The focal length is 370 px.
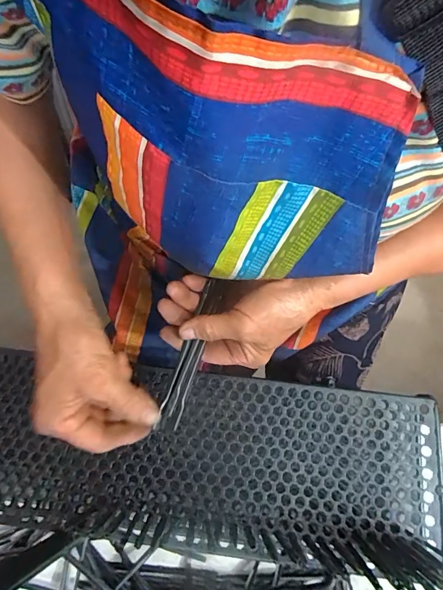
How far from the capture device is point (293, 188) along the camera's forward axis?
0.20 metres

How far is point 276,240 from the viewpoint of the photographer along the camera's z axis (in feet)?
0.81

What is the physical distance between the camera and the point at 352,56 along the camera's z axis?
5.84 inches

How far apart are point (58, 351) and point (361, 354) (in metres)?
0.34

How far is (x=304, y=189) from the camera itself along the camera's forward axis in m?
0.20

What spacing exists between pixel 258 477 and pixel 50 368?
0.19m

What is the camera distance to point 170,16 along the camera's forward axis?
0.13 metres

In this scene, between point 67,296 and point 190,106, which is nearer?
point 190,106

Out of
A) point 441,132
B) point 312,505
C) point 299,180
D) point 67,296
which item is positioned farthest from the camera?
point 312,505

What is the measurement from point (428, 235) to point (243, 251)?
0.14 metres

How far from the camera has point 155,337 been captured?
1.479 feet

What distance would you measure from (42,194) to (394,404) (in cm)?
34.7

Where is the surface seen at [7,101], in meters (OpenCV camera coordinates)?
(-0.163, -0.148, 0.284)

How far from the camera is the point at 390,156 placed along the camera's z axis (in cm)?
17.8

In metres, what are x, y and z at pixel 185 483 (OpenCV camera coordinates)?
(-0.031, 0.161, 0.321)

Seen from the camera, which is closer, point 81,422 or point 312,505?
point 81,422

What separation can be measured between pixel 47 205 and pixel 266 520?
1.027 ft

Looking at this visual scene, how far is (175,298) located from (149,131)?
6.16 inches

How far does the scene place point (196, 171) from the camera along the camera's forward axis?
0.19 metres

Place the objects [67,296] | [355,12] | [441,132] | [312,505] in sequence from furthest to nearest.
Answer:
[312,505]
[67,296]
[441,132]
[355,12]

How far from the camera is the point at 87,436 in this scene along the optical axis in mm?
279

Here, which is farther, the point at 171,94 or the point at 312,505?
the point at 312,505

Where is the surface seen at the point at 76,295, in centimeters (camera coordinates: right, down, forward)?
(-10.9, 0.0, 28.2)
